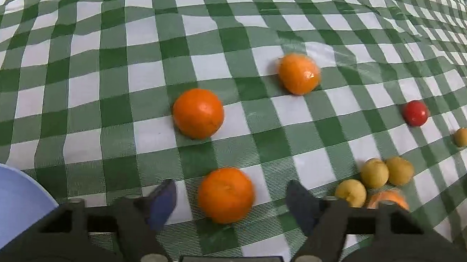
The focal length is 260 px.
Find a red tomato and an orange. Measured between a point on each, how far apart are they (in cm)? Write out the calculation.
Red tomato: at (415, 113), depth ≈ 23.5 cm
Orange: at (225, 195), depth ≈ 15.9 cm
Offset in the image plane ≈ 21.1 cm
Depth offset = 23.5 − 15.9 = 7.6 cm
Total distance = √(offset in the image plane² + depth offset²) = √(21.1² + 7.6²) = 22.4 cm
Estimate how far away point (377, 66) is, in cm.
27.6
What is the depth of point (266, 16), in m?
0.29
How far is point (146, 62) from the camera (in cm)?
22.7
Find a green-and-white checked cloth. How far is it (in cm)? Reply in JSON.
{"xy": [106, 27], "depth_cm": 24.1}
